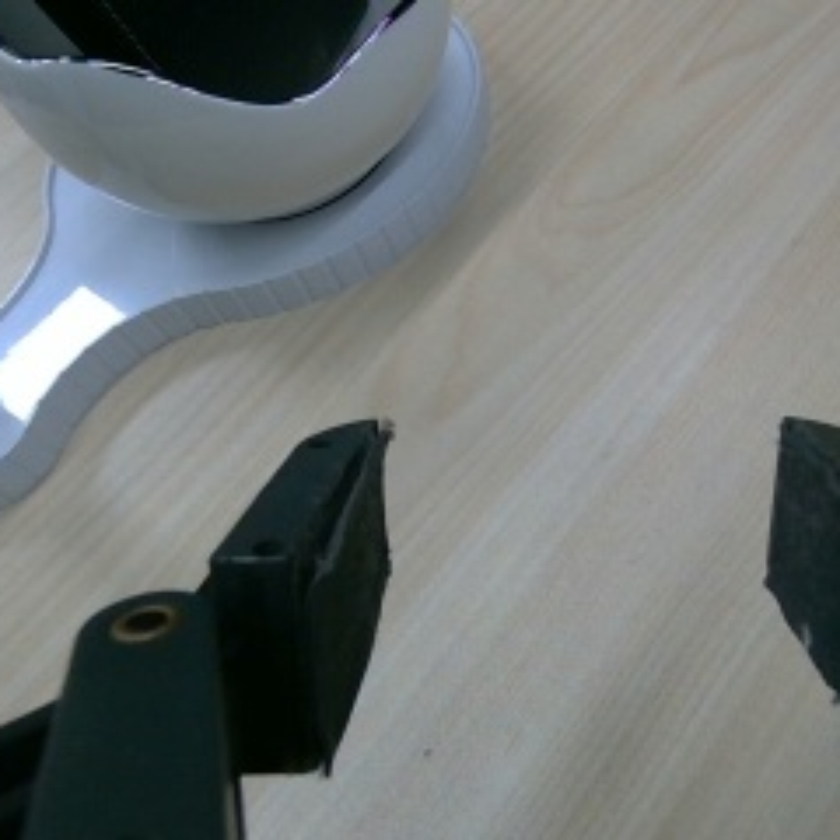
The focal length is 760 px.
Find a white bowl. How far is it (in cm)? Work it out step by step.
Location: (197, 155)
Edge pixels: (8, 110), (418, 110)
Span in the image = 418 − 8 = 410 px
Physical span ≈ 10.6 cm
Depth = focal length × physical span / span in the image = 760 × 10.6 / 410 = 19.6 cm
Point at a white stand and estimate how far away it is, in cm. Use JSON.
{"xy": [141, 278], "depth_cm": 24.3}
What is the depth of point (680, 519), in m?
0.189
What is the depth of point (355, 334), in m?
0.236
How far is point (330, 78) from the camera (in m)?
0.190
